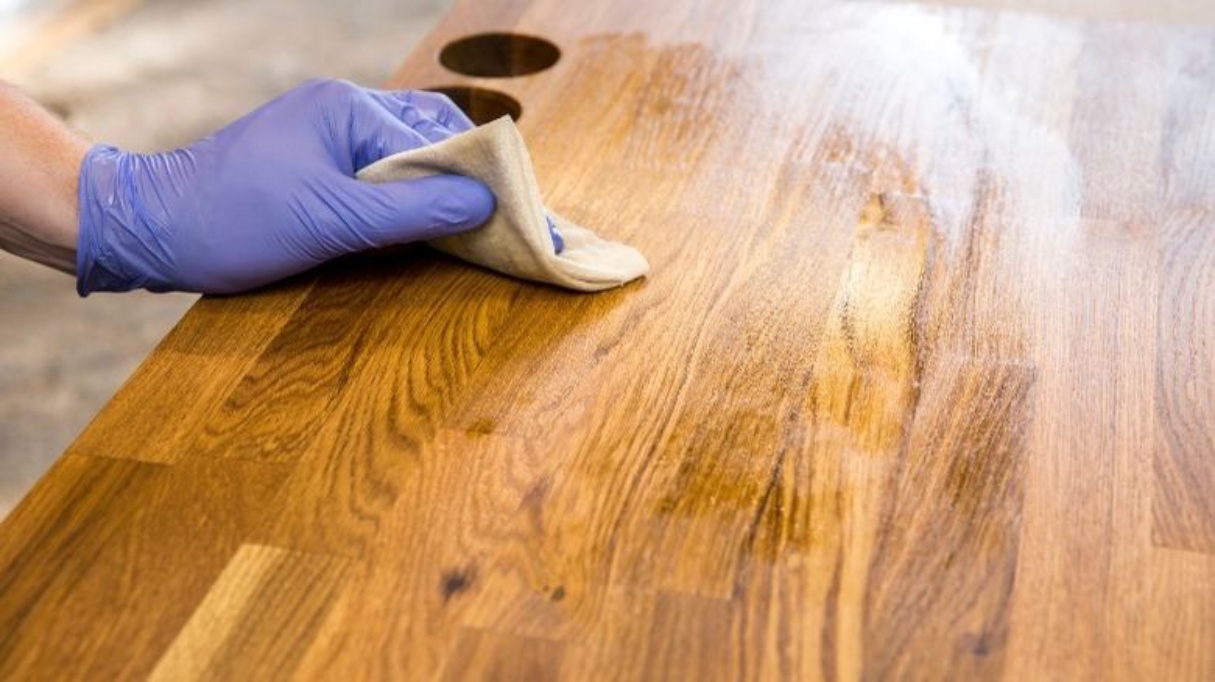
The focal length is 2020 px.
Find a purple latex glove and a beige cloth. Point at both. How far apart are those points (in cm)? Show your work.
Purple latex glove: at (270, 193), depth ≈ 91.3 cm
Beige cloth: at (514, 214), depth ≈ 90.0 cm
Gap in the image plane ≈ 11.2 cm
Depth gap = 91.3 - 90.0 = 1.3 cm
Straight-line distance = sqrt(gap in the image plane^2 + depth gap^2) = sqrt(11.2^2 + 1.3^2) = 11.3 cm
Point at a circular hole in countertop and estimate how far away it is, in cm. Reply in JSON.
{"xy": [499, 55], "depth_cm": 116.4}
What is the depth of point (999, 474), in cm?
81.5
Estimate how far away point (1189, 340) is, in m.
0.882
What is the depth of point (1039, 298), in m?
0.905
